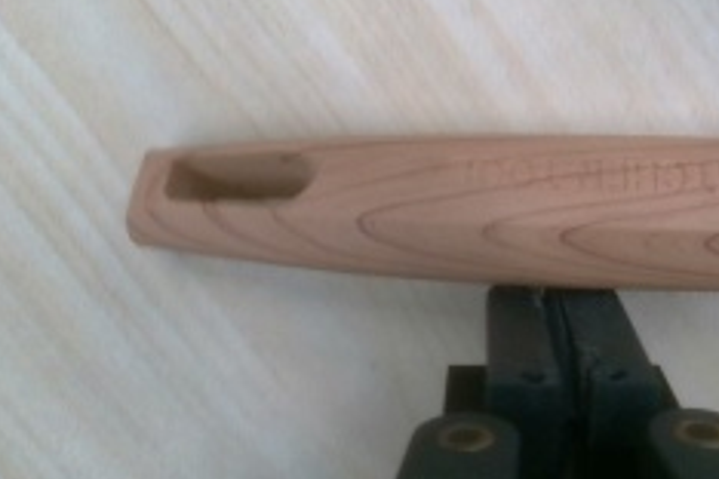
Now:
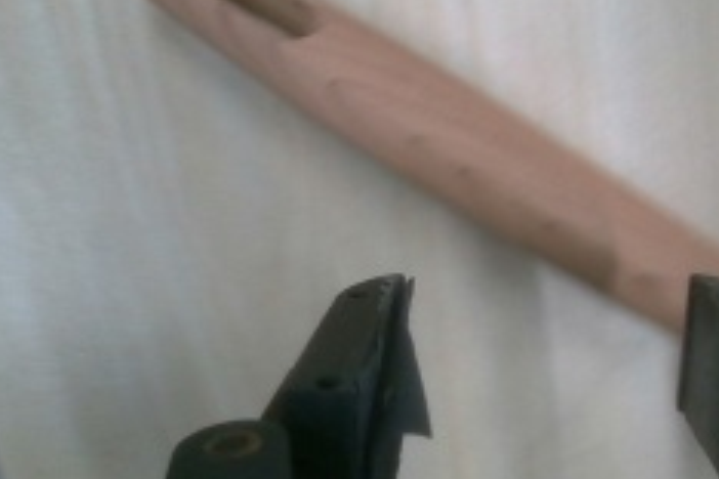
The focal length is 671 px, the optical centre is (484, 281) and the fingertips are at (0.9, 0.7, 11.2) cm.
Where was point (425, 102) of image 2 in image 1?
[478, 181]
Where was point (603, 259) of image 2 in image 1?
out of view
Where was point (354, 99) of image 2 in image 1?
[394, 224]
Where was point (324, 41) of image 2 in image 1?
[328, 182]
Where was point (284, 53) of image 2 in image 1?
[291, 220]
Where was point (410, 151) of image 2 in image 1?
[487, 246]
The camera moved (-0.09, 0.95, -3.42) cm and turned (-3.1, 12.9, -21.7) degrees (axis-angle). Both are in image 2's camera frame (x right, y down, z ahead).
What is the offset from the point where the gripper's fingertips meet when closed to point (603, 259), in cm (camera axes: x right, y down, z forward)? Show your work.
Same point in image 1: out of view, so can't triangulate
Estimated depth ≈ 14.0 cm
Right of the camera = (x − centre x) × depth / focal length = (603 − 484) × 14.0 / 671 = 2.5 cm
Down from the camera = (y − centre y) × depth / focal length = (259 − 281) × 14.0 / 671 = -0.5 cm
Offset = (right, down, depth) − fingertips = (2.5, -0.5, 14.0) − (0.9, 0.7, 11.2) = (1.6, -1.2, 2.8) cm
Would the fingertips close on that exact spot? no
